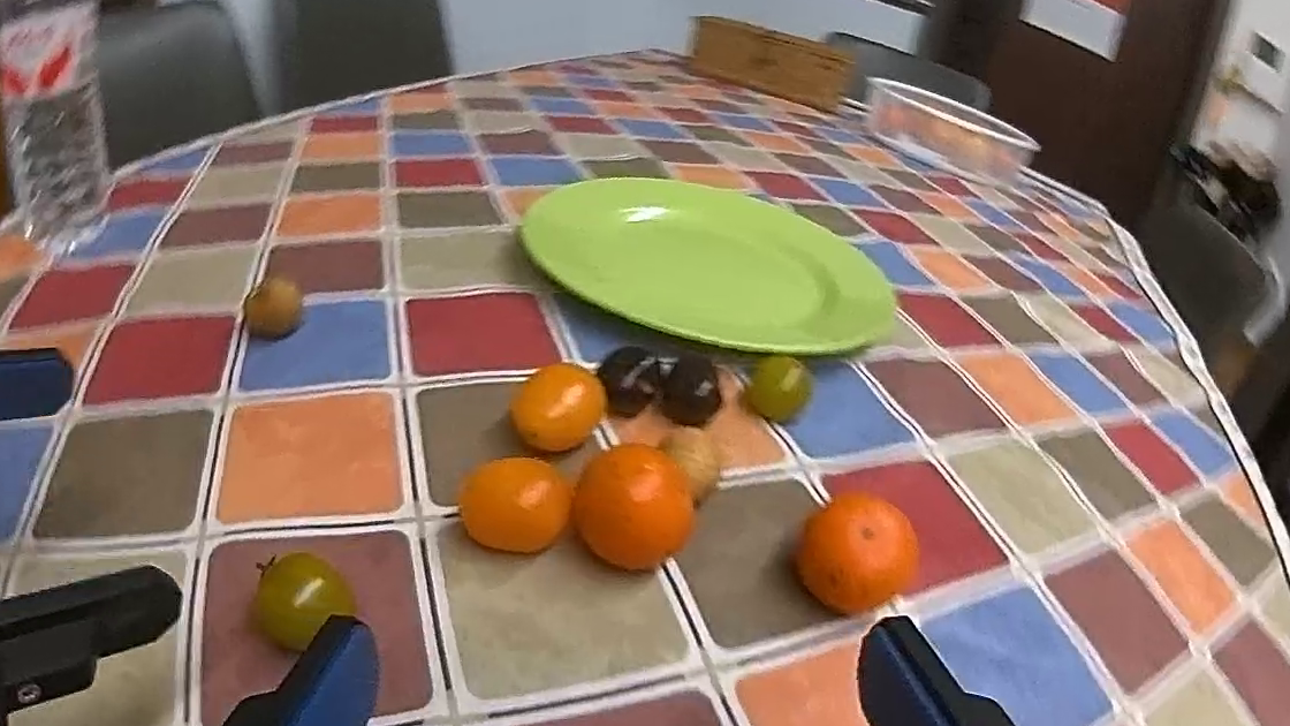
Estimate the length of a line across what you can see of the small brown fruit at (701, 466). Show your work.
Physical span ≈ 2.5 cm
Edge pixels: (678, 429), (715, 489)
Span in pixels = √((715 − 678)² + (489 − 429)²) = 70 px
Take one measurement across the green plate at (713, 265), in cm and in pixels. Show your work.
Physical span ≈ 21.6 cm
Edge pixels: (526, 215), (894, 314)
Span in pixels = √((894 − 526)² + (314 − 215)²) = 381 px
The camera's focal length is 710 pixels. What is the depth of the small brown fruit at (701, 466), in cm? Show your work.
Depth = focal length × physical span ÷ span in pixels = 710 × 2.5 ÷ 70 = 25.4 cm
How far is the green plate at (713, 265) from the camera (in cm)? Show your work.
Depth = focal length × physical span ÷ span in pixels = 710 × 21.6 ÷ 381 = 40.3 cm
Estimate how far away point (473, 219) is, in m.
0.430
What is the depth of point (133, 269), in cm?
32.9
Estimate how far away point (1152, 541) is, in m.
0.284
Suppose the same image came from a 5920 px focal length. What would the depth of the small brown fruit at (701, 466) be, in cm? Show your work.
Depth = focal length × physical span ÷ span in pixels = 5920 × 2.5 ÷ 70 = 211.4 cm
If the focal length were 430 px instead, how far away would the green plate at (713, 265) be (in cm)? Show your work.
Depth = focal length × physical span ÷ span in pixels = 430 × 21.6 ÷ 381 = 24.4 cm
